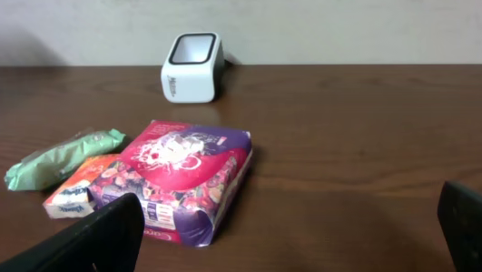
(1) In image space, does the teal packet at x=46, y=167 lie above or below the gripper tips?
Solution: The teal packet at x=46, y=167 appears above the gripper tips in the frame.
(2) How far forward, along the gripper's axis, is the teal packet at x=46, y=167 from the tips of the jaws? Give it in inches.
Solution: The teal packet at x=46, y=167: 7.7 inches.
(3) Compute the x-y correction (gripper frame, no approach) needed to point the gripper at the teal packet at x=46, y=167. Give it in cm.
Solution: The gripper should go 26.6 centimeters to the left and 12.6 centimeters down.
